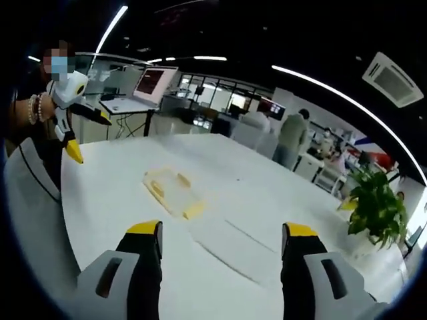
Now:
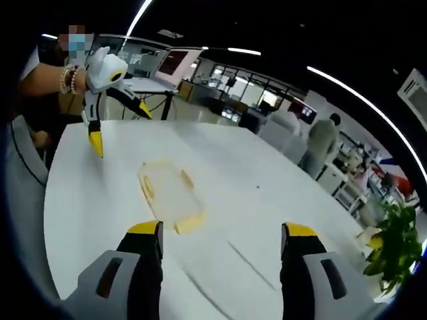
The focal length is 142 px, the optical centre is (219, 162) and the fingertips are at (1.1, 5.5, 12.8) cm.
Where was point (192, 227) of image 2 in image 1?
[196, 213]
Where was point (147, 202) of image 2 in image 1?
[157, 200]
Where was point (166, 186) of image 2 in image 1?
[169, 187]
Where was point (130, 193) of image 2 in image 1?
[142, 196]
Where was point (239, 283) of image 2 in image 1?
[241, 248]
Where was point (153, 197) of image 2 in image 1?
[162, 195]
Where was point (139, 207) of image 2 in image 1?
[151, 205]
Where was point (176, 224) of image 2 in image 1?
[184, 212]
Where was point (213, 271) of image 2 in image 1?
[219, 240]
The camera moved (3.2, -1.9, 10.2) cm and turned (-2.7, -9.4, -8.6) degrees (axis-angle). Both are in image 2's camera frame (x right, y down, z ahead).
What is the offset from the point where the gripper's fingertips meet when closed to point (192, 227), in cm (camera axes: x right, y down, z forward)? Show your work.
Match in image 1: (196, 213)
Lens distortion: too large to triangulate
Estimated depth ≈ 24.7 cm
Right of the camera ≈ -5.2 cm
Down from the camera ≈ 12.4 cm
From the fingertips = (right, down, depth) − fingertips = (-5.2, 12.4, 24.7) − (1.1, 5.5, 12.8) = (-6.3, 6.9, 11.9) cm
Is that point where the fingertips would close? no
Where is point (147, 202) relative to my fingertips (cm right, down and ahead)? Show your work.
Match in image 1: (157, 200)
Lens distortion: too large to triangulate
Estimated depth ≈ 24.9 cm
Right of the camera ≈ -14.5 cm
Down from the camera ≈ 7.9 cm
From the fingertips = (right, down, depth) − fingertips = (-14.5, 7.9, 24.9) − (1.1, 5.5, 12.8) = (-15.6, 2.4, 12.1) cm
Is that point where the fingertips would close? no
